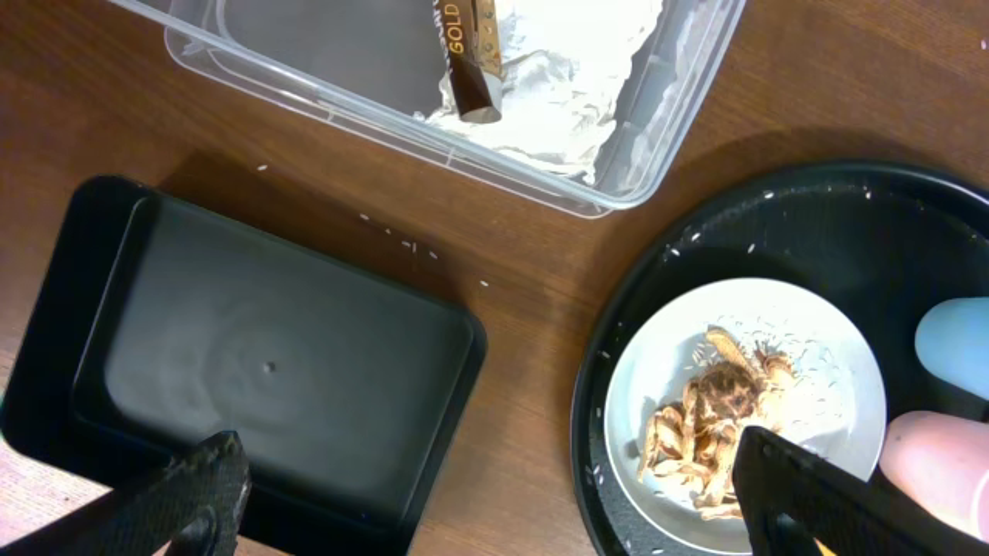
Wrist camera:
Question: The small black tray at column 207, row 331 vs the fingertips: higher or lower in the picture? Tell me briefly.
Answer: The small black tray at column 207, row 331 is higher in the picture.

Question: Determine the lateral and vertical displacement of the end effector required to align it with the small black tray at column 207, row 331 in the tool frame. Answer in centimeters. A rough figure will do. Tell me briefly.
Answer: It's 20 centimeters left and 11 centimeters down.

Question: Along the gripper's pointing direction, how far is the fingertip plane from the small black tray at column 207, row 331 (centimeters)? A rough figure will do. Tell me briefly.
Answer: About 23 centimeters, forward only.

